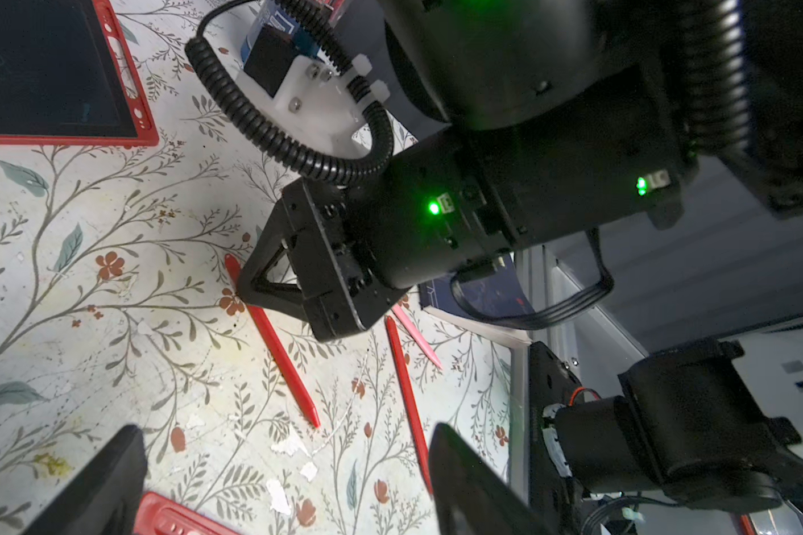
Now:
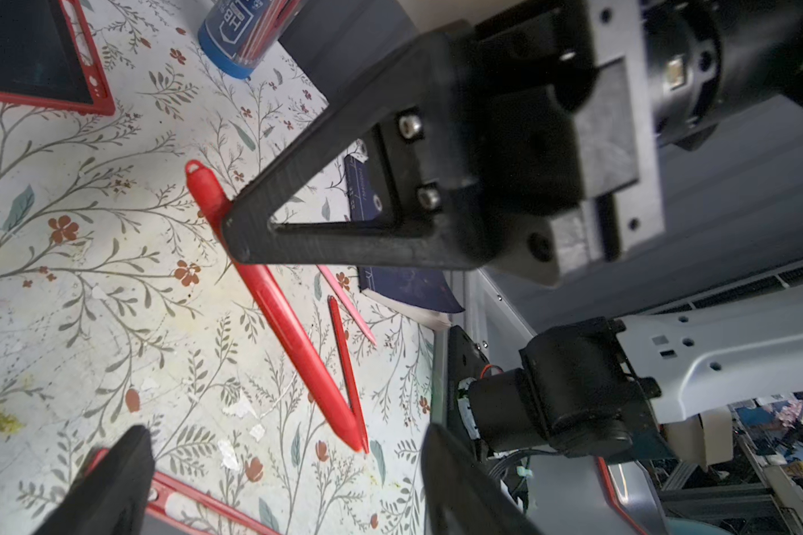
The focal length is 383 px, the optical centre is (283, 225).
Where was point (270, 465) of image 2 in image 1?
[324, 508]
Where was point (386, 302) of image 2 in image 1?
[453, 319]
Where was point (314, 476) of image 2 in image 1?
[373, 520]
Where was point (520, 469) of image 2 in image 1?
[626, 511]
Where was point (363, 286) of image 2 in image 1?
[425, 303]
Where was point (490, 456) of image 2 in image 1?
[586, 498]
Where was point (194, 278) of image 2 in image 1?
[240, 306]
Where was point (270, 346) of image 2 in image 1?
[322, 375]
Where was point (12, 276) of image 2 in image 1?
[62, 317]
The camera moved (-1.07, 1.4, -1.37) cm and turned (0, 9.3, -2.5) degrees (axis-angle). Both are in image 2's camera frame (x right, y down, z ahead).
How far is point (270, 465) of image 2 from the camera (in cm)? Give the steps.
Same point in image 1: (324, 508)
Lens distortion: small, but non-square pixels can throw off triangulation
Depth by eye ≈ 22.5 cm
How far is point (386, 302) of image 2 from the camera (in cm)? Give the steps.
Same point in image 1: (453, 319)
Lens distortion: small
Without the rotation = (453, 319) rotated by (0, -9.3, 2.5) degrees = (379, 319)
Parallax in y = 319 - 302 = 17 px
Pixels from centre = 319 - 225 = 94 px
Depth = (focal length * move down - pixels from centre * move ahead) / parallax = (383 * 1.4 - 94 * (-1.37)) / 17 = (536.2 - (-128.78)) / 17 = 664.98 / 17 = 39.1 cm
